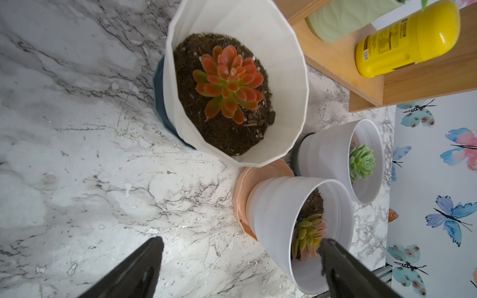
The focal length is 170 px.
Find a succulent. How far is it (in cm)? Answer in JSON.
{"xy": [231, 78], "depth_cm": 14.4}
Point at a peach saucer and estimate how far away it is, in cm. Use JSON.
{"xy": [275, 170], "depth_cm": 30.9}
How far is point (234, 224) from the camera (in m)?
0.277
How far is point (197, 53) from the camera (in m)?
0.159
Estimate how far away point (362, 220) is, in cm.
52.2
